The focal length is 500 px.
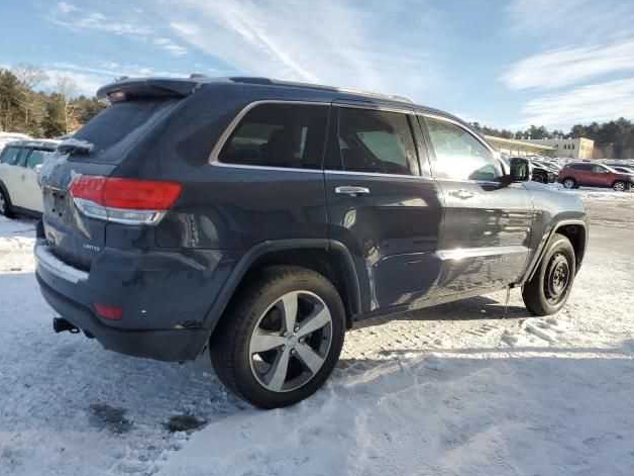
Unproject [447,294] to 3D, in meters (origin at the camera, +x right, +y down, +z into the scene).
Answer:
(1.01, 0.44, 3.83)

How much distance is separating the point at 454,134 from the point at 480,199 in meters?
0.56

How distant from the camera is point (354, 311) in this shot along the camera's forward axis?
323 cm

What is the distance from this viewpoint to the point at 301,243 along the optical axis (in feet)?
9.25

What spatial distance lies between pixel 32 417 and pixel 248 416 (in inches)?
46.6

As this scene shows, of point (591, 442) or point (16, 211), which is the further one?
point (16, 211)

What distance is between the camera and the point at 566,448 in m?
2.59

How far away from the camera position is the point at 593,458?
2.51 m

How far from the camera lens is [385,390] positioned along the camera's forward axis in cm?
315

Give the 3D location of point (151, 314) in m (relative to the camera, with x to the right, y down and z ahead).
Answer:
(-0.82, 0.38, 2.46)

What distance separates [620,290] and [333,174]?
4.78 meters

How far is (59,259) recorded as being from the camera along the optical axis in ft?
9.47

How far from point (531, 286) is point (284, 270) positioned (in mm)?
2978

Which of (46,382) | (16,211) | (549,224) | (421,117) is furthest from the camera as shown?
(16,211)

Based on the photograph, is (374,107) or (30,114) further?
(30,114)

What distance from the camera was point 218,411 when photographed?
9.48 ft

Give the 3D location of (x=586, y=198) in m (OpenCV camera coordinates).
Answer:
(12.78, -1.87, 23.58)

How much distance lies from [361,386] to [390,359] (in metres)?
0.53

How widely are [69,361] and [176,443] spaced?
136 centimetres

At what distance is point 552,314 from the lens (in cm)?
490

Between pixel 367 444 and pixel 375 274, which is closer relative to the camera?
pixel 367 444

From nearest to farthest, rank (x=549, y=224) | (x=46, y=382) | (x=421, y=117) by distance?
1. (x=46, y=382)
2. (x=421, y=117)
3. (x=549, y=224)

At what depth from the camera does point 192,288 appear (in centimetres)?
250
